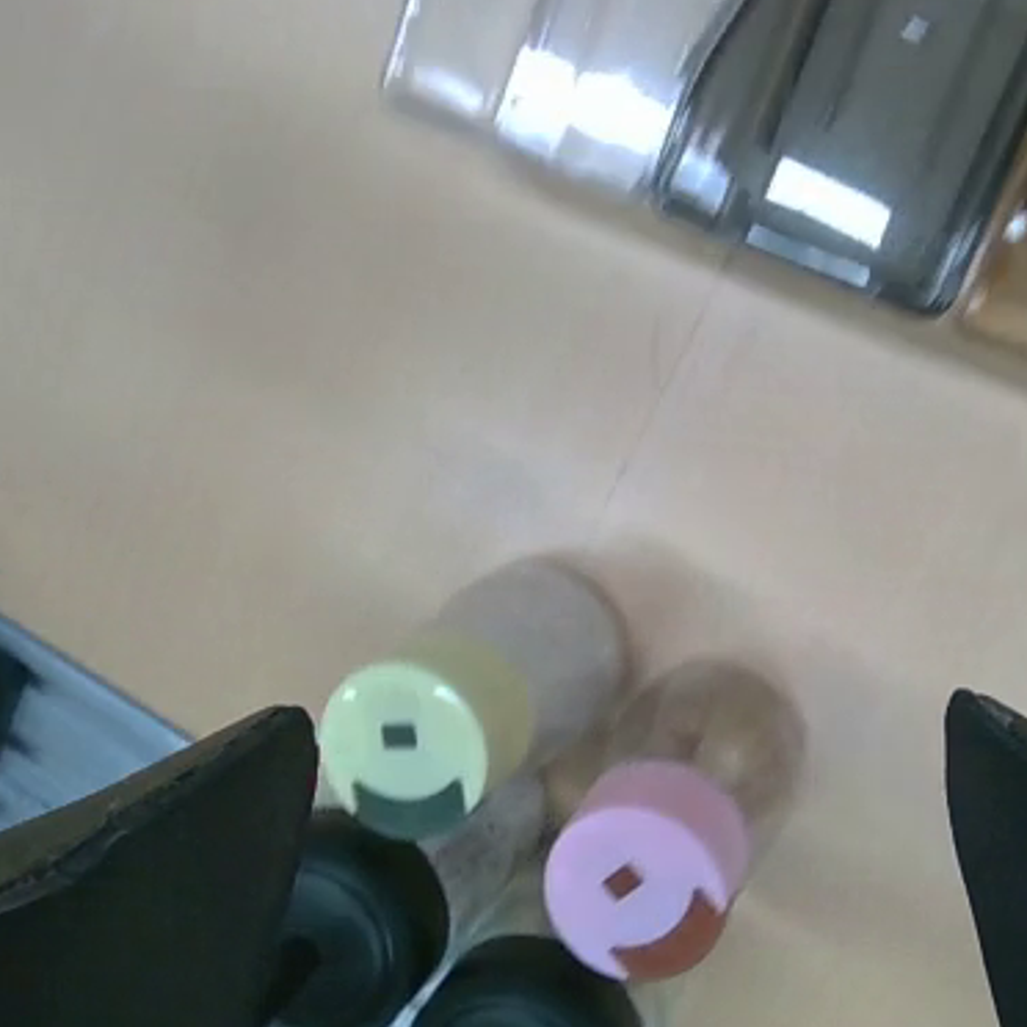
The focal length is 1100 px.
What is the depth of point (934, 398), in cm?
32.9
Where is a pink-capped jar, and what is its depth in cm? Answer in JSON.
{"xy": [655, 851], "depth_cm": 26.2}
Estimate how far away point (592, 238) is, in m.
0.343
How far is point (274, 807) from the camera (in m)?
0.133
